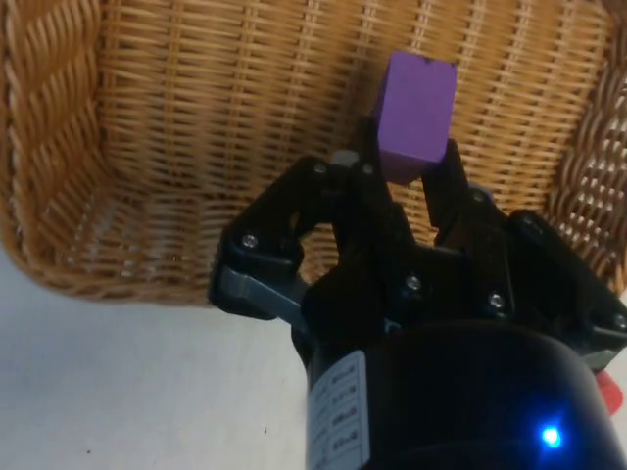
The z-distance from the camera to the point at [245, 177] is 29.2 cm.
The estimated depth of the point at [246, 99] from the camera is 27.3 cm.
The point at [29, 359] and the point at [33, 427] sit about 5.3 cm from each other.
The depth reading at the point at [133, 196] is 28.2 cm.
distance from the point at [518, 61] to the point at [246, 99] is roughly 13.1 cm
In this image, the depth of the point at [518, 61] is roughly 28.7 cm.
